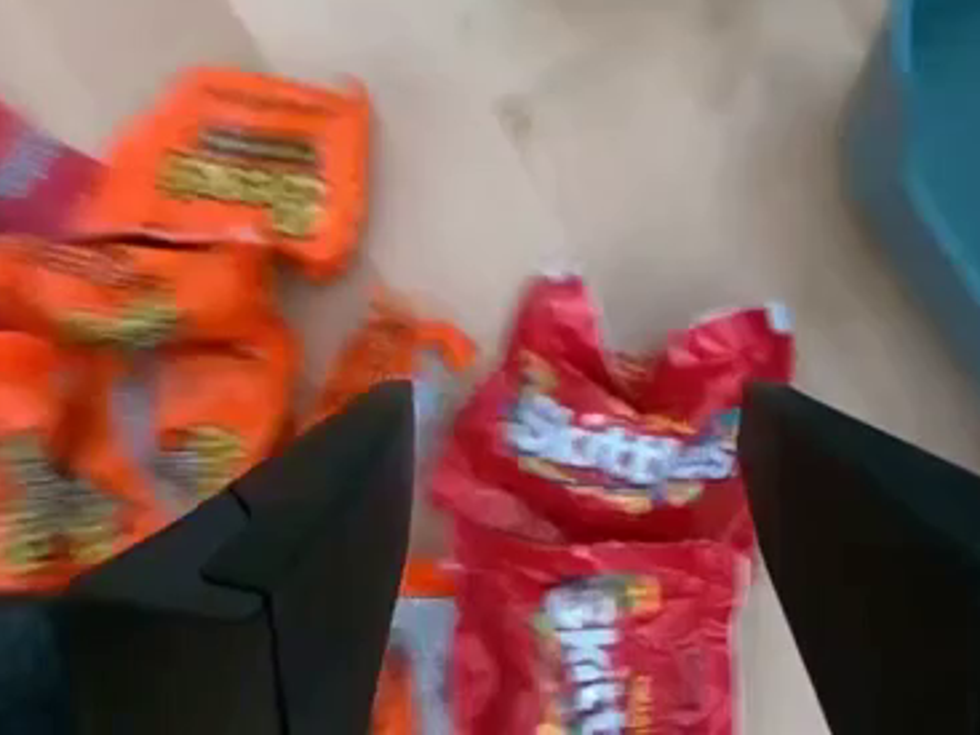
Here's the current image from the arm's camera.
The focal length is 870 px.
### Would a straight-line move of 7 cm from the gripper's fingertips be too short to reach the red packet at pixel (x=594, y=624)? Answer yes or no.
Yes

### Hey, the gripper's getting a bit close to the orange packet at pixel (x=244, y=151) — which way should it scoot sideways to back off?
Right

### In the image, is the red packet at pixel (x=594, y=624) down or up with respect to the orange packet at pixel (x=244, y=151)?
Down

